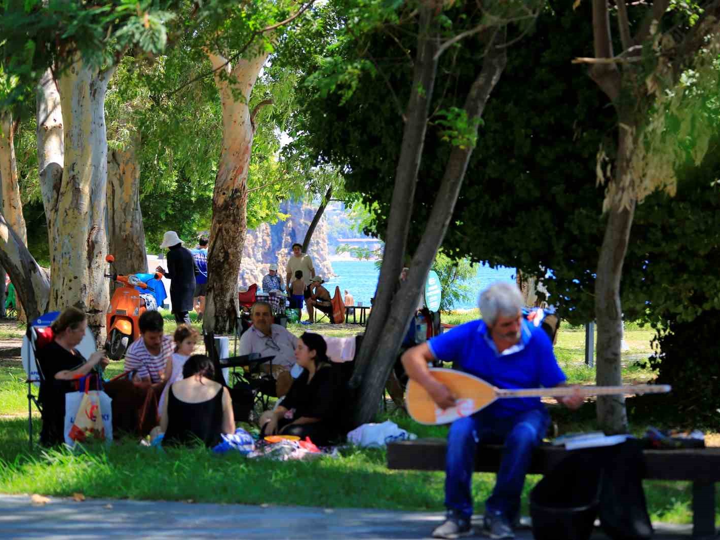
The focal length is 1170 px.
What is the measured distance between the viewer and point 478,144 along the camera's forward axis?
35.6 ft

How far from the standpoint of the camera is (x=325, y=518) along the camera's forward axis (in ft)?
21.8

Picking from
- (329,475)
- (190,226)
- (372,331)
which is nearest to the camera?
(329,475)

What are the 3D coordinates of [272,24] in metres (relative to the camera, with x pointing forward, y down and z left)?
(10.94, -2.29, 0.81)

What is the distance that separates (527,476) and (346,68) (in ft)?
11.6

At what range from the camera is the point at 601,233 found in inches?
414

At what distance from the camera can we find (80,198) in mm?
15392

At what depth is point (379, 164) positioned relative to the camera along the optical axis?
1154cm

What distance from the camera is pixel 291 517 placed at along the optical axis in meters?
6.68

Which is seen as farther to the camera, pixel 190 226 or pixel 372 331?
pixel 190 226

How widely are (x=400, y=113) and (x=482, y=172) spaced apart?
4.50 feet

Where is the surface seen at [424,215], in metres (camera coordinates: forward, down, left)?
(11.50, -0.53, -0.63)

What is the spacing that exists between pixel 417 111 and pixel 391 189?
6.21 feet

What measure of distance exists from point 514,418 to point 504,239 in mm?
4519

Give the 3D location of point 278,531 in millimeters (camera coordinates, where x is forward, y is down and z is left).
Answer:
(6296, 1403, 435)

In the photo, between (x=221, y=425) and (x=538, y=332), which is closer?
(x=538, y=332)

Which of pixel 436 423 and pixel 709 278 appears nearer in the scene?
pixel 436 423

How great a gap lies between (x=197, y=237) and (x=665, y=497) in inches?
1775

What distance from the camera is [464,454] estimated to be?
630cm

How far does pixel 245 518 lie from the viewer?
6660 millimetres

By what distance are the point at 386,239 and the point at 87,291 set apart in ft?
22.2

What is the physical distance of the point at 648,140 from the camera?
30.9 feet

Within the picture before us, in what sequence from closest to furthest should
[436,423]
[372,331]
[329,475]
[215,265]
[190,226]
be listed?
[436,423] < [329,475] < [372,331] < [215,265] < [190,226]
